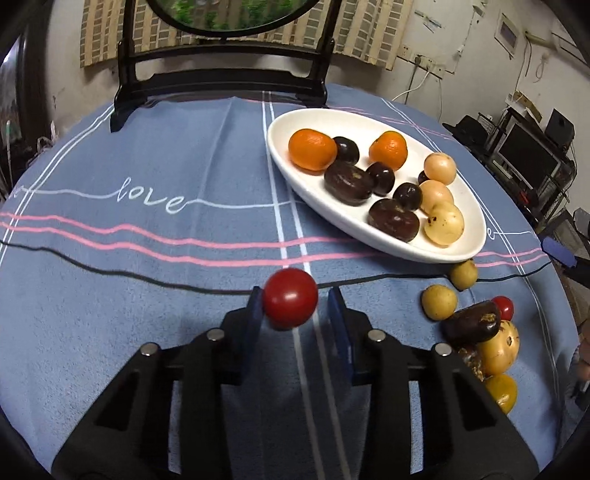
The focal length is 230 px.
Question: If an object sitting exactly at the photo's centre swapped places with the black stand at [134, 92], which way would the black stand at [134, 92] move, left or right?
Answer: Right.

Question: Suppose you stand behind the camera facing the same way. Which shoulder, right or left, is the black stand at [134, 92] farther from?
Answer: Right.

